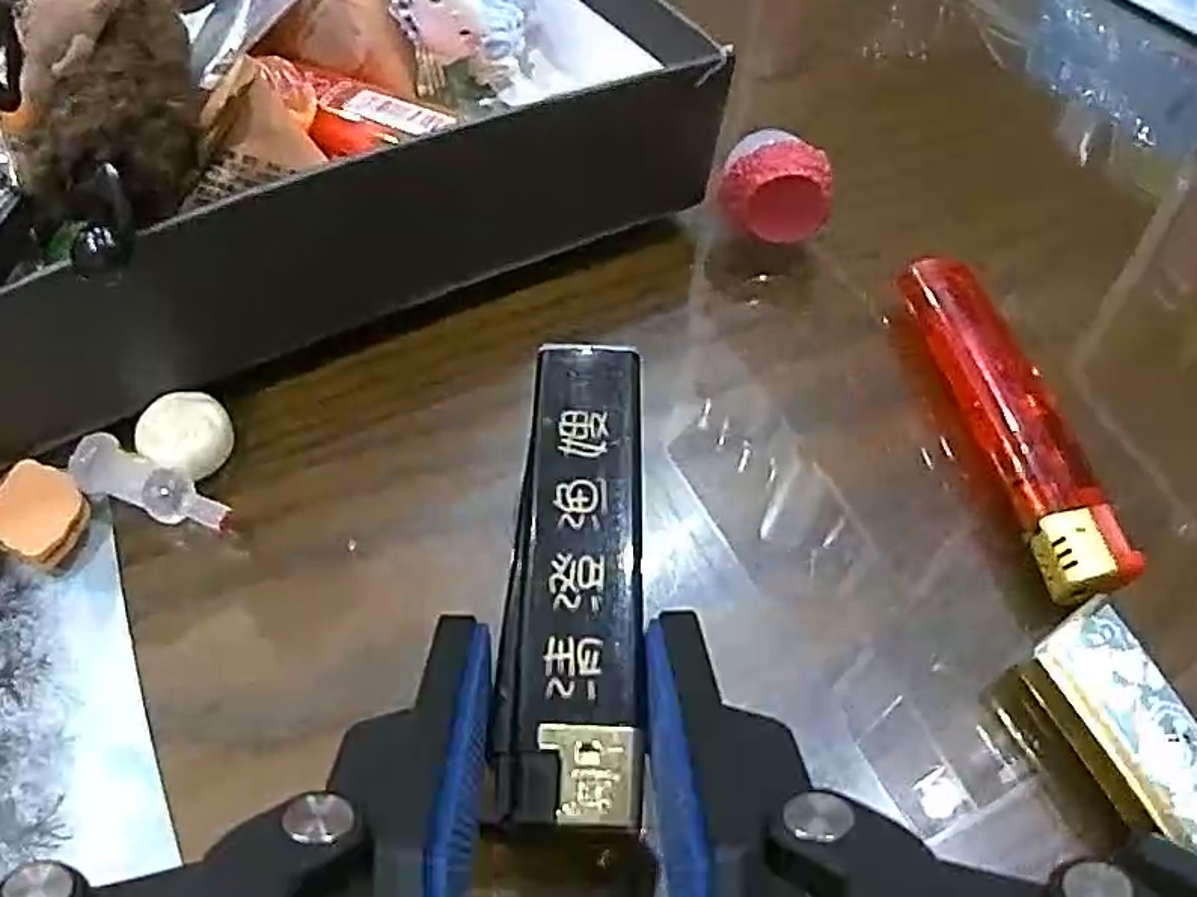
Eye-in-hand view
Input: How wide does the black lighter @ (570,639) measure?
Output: 1.8 centimeters
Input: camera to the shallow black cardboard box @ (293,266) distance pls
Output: 15.8 centimeters
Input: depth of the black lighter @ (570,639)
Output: 12.0 centimeters
